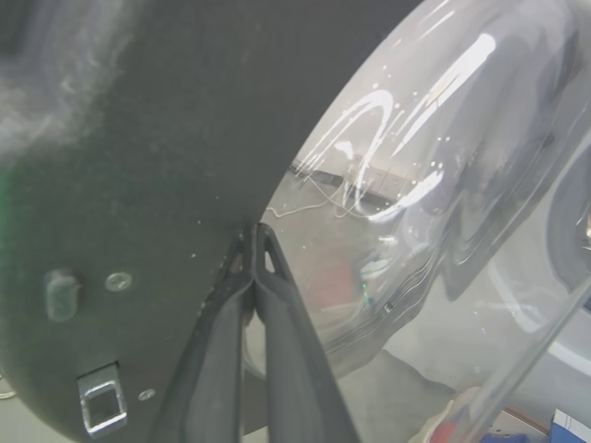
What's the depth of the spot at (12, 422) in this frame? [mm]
446 mm
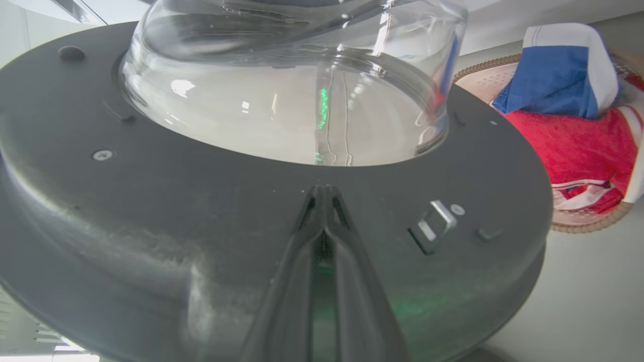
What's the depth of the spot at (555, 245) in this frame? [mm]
450 mm
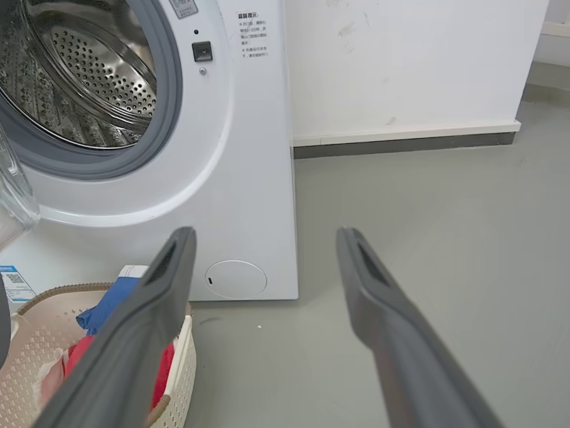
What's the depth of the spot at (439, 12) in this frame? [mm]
928 mm
